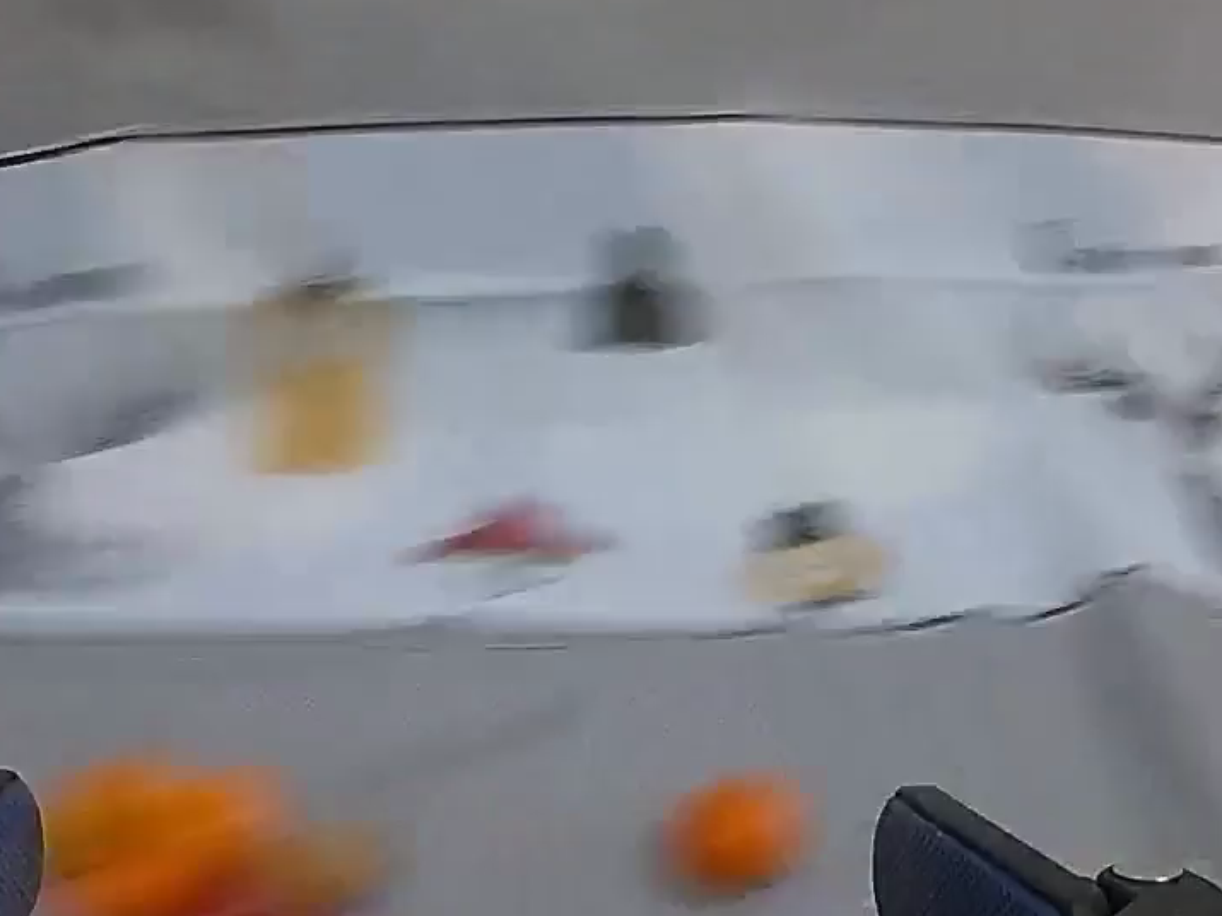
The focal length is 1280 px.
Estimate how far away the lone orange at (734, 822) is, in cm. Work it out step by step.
True span ≈ 3.9 cm
Opposite edges: (734, 776), (734, 898)
Span in the image = 898 − 776 = 122 px
Depth = focal length × true span / span in the image = 1280 × 3.9 / 122 = 40.9 cm
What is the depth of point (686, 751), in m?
0.453
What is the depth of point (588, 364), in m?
0.654
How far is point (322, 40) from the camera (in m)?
0.617
